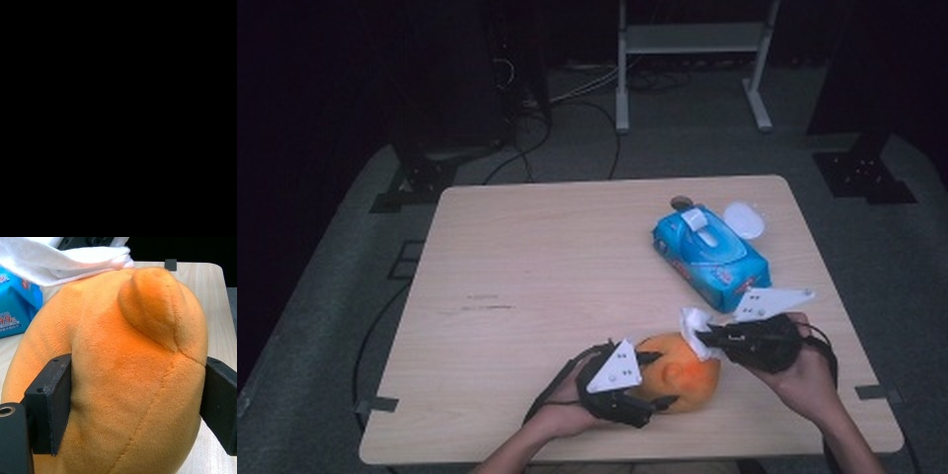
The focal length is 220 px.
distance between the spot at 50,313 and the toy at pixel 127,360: 4.4 cm.
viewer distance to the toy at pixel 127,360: 7.7 cm.
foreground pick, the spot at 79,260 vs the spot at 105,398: The spot at 105,398.
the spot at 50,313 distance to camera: 9.7 cm.
